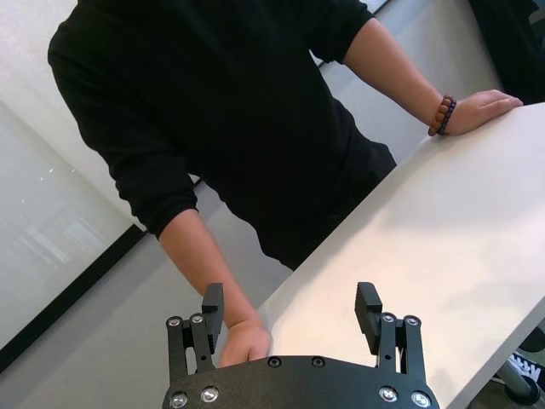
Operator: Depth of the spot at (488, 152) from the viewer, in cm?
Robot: Estimated at 49.9 centimetres.
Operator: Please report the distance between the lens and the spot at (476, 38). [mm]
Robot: Roughly 1505 millimetres from the viewpoint.
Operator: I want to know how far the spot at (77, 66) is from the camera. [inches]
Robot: About 20.5 inches.
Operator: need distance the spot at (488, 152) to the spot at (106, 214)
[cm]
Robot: It comes to 110.5 centimetres.
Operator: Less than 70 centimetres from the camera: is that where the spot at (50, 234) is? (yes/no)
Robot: no
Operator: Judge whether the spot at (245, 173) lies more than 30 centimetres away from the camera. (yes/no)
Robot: yes
